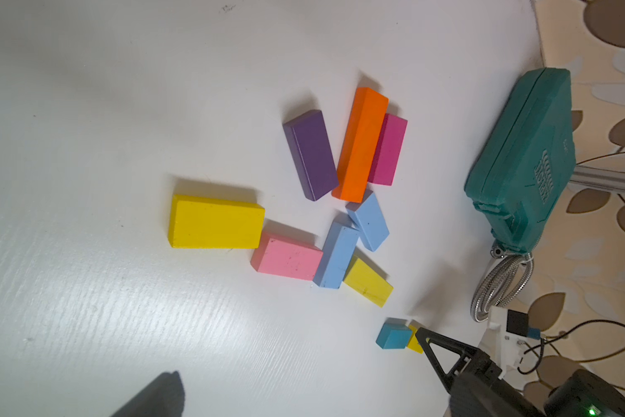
I need the width of the small yellow block at (x=208, y=222). I need it in millimeters. -> 31 millimetres
What distance is there between the pink block at (x=394, y=125) and the orange bar at (x=369, y=107)? I need it in millimeters. -> 36 millimetres
how long the small yellow block at (x=208, y=222) in real life
I need it in millimeters. -> 60 millimetres
